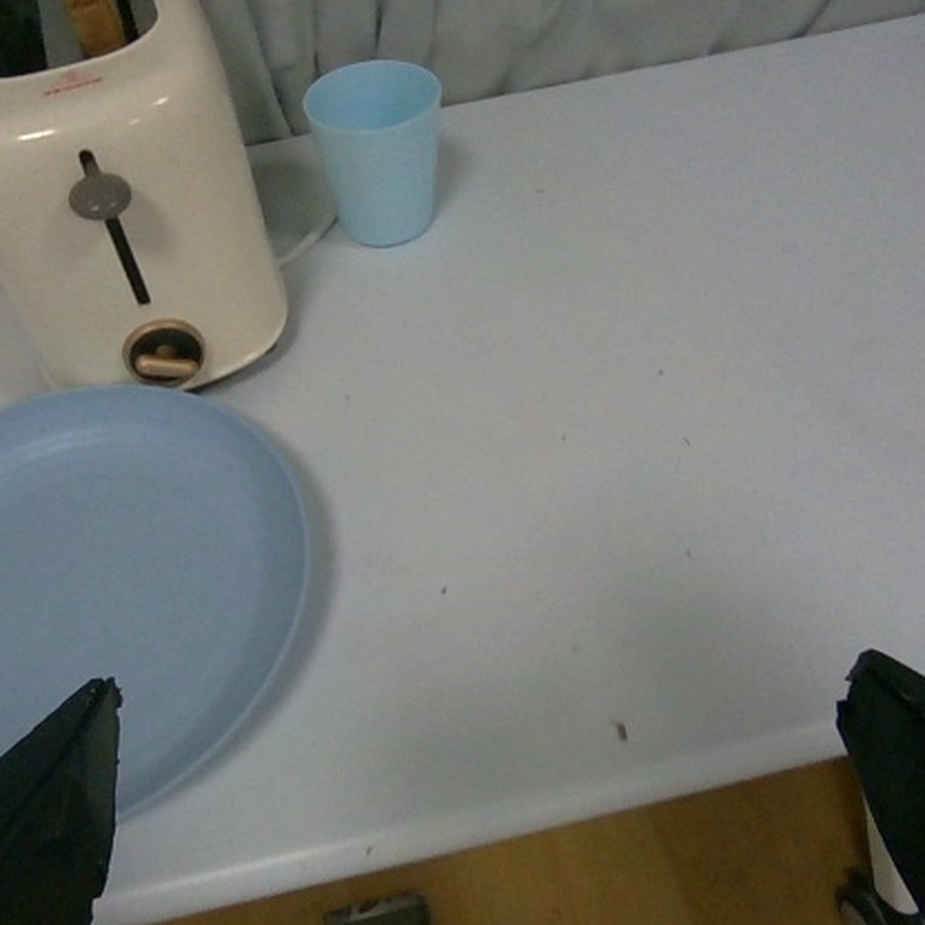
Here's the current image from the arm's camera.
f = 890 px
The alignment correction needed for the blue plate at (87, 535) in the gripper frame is 136 mm left and 148 mm down.
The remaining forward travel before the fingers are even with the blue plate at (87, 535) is 255 mm.
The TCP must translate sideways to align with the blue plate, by 136 mm left.
